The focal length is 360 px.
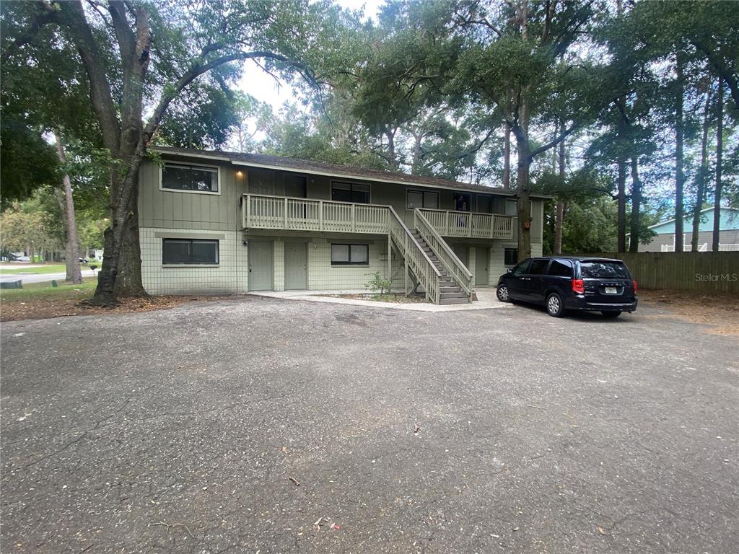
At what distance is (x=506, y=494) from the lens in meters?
2.25

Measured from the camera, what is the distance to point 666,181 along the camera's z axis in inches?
666

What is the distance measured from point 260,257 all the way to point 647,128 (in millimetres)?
16855

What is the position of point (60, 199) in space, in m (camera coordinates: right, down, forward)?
(-18.42, -4.63, 21.23)

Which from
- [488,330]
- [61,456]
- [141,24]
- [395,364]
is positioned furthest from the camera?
[141,24]

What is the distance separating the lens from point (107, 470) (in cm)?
245

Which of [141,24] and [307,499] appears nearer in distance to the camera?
[307,499]

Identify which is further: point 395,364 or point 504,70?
point 504,70

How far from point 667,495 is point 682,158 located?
19.4 metres

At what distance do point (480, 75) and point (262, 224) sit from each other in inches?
387

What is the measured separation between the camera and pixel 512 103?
16.1 m

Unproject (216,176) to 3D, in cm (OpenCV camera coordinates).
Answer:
(-584, -384, 1355)

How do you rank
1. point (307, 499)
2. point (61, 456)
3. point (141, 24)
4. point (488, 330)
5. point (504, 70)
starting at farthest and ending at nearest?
point (504, 70) > point (141, 24) > point (488, 330) > point (61, 456) > point (307, 499)

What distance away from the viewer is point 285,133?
1138 inches

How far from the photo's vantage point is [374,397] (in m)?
3.77

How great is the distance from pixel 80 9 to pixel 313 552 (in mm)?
14586

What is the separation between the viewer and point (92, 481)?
234cm

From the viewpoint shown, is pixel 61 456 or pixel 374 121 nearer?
pixel 61 456

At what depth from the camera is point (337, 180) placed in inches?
624

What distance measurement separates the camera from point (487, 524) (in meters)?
1.98

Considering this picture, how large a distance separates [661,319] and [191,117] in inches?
693

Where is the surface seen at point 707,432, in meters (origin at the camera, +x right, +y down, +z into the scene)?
(2.96, 1.36, 3.11)

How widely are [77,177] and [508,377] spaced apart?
47.0ft
